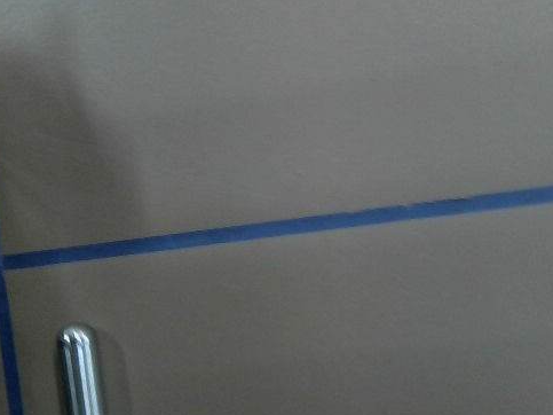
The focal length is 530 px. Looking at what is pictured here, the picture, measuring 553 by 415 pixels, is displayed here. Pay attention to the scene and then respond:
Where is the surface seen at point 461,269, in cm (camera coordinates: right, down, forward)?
(11.0, 3.7, 31.3)

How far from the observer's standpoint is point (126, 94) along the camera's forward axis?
0.339m

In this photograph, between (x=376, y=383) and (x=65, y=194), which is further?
(x=65, y=194)

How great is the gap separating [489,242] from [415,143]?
0.238 ft

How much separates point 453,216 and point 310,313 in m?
0.103

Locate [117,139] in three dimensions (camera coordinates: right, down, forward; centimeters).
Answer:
(-10.1, -4.3, 33.9)

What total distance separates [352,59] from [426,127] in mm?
61

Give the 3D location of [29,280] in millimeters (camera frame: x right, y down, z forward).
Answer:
(-160, 47, 345)

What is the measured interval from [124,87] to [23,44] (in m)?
0.074

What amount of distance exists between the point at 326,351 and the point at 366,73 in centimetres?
16.9

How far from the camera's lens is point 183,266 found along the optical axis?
0.333 meters

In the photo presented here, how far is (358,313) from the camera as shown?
0.320 meters

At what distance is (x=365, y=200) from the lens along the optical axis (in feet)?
1.051

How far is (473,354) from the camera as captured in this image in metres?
0.312

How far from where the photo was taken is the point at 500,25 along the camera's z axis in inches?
12.30

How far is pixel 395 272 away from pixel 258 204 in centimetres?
9.3

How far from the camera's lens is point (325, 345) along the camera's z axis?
0.322m

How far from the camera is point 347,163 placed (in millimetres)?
322

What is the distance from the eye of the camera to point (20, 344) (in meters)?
0.345

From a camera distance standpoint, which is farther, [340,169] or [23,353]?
[23,353]

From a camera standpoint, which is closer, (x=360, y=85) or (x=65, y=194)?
(x=360, y=85)
